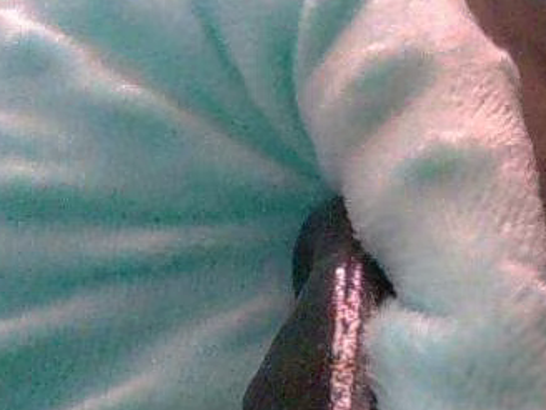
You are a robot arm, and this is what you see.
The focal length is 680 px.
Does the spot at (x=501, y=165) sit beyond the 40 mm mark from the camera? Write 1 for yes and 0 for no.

1

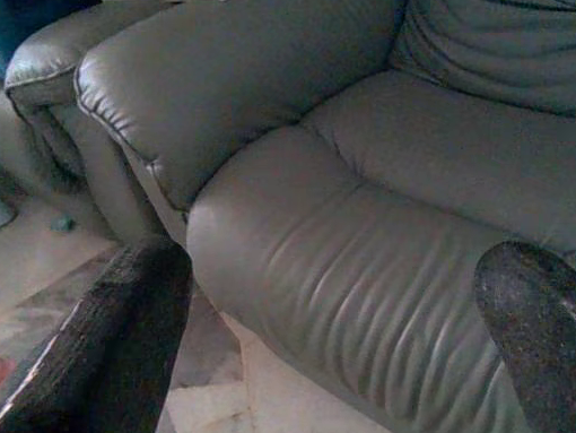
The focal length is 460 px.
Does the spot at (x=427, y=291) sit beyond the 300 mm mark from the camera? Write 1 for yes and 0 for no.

1

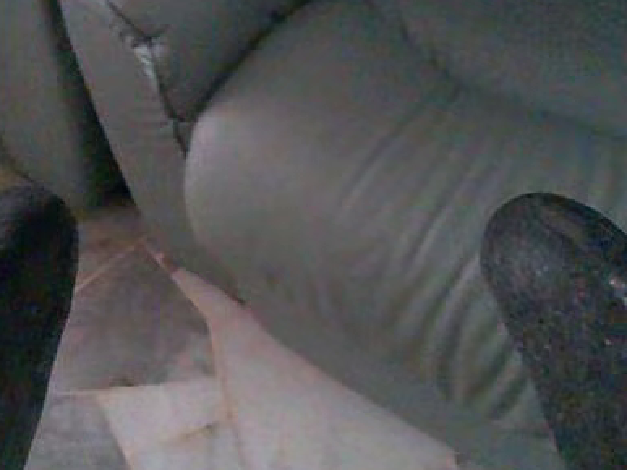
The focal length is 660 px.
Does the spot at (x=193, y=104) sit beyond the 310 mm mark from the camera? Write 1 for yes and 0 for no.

1

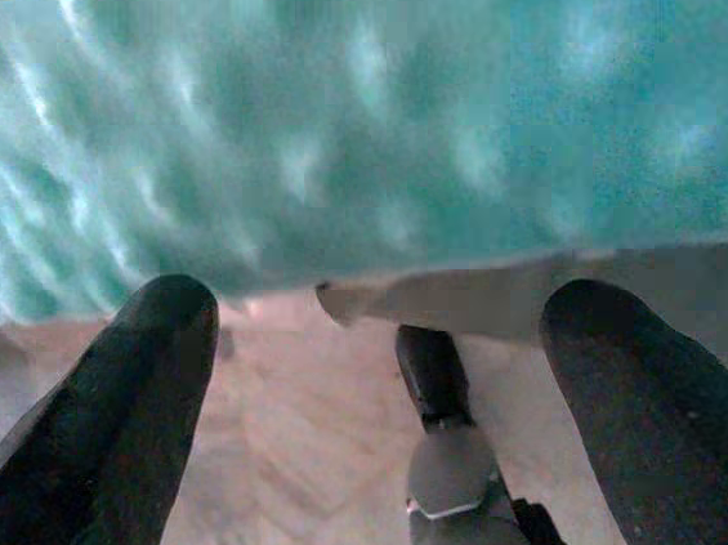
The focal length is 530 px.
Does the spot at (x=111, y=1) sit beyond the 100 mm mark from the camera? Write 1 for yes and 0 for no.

0

